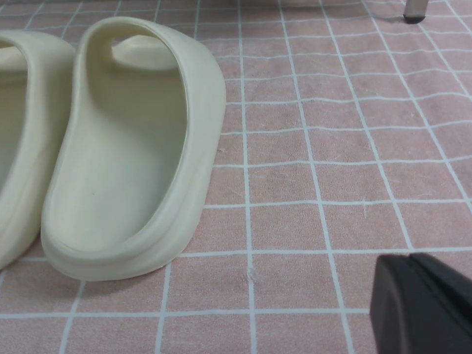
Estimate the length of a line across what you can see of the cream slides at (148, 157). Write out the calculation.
True size ≈ 10.0 cm
Opposite edges: (63, 139), (211, 171)
Apparent size = √((211 - 63)² + (171 - 139)²) = 151 px
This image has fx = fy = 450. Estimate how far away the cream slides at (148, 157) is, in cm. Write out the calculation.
Distance from the camera = focal length · true size / apparent size = 450 · 10.0 / 151 = 29.8 cm
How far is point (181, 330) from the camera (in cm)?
23.7
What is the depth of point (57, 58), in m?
0.343
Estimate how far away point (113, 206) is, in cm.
28.1
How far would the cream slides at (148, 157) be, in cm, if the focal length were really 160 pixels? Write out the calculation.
Distance from the camera = focal length · true size / apparent size = 160 · 10.0 / 151 = 10.6 cm
